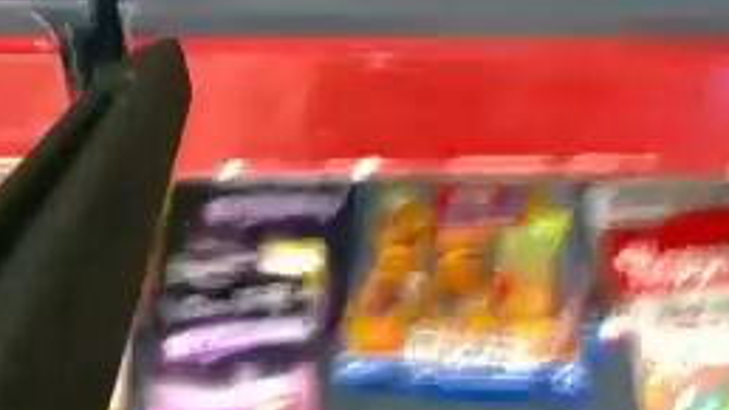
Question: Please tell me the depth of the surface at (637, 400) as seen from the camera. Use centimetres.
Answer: 59.7

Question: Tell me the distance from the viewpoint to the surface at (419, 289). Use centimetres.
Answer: 61.6

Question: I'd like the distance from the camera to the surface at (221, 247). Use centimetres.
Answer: 65.8

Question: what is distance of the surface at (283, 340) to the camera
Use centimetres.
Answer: 62.0

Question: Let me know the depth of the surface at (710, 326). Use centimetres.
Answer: 59.2

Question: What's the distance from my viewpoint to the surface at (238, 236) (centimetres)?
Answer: 66.0

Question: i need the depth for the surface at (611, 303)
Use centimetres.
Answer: 62.2

